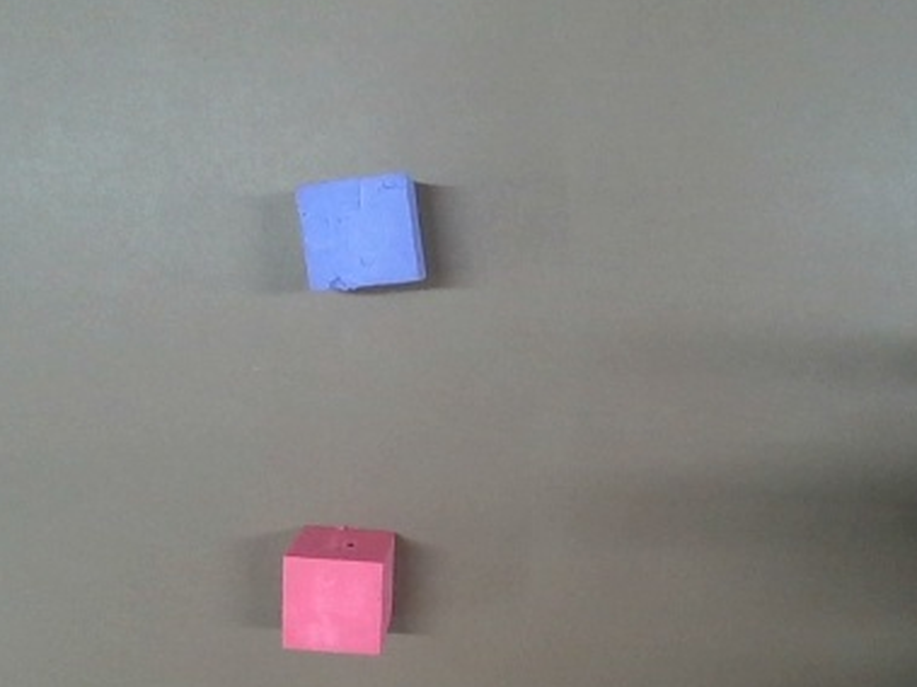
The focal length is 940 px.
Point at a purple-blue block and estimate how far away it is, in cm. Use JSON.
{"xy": [359, 221], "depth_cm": 51.4}
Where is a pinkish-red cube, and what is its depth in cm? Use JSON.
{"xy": [337, 576], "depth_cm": 55.6}
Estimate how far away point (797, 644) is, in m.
0.619
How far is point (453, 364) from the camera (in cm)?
58.7
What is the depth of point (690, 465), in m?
0.597
